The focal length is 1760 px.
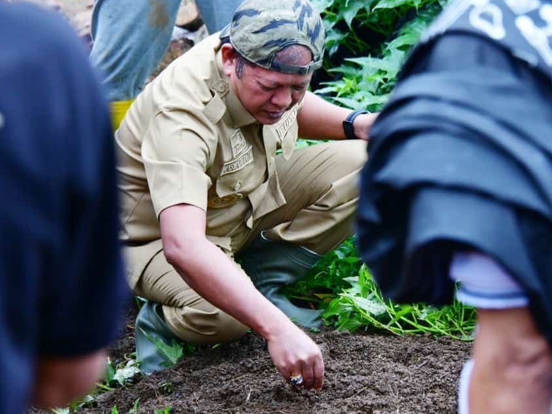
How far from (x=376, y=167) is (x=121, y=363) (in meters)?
3.85

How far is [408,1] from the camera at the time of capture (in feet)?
25.7

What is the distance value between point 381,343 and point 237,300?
1.12 meters

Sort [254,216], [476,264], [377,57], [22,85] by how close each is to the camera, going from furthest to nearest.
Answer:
1. [377,57]
2. [254,216]
3. [476,264]
4. [22,85]

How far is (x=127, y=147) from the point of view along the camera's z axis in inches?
228

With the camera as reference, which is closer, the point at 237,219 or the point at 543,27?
the point at 543,27

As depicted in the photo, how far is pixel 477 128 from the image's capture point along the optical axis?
204 cm

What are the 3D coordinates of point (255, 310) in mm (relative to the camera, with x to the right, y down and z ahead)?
(-54, 272, 4643)

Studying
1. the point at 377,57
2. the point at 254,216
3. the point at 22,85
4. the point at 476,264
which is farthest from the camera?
the point at 377,57

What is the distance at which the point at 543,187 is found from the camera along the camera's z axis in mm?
1995

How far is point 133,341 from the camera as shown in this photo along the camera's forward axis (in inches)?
246

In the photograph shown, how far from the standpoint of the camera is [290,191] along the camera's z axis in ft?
21.4

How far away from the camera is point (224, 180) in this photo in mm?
5701

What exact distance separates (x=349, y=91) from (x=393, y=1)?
621 mm

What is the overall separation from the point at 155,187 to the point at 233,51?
1.85 ft

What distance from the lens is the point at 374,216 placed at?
7.29ft

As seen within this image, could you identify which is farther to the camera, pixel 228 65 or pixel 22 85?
pixel 228 65

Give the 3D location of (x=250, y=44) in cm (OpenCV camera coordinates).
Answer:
(-7, -47, 514)

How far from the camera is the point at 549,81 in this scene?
2.11 metres

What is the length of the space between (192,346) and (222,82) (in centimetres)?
100

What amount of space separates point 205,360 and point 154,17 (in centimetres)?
173

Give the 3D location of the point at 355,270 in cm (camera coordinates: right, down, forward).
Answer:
(30, 24, 658)

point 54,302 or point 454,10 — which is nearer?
point 54,302
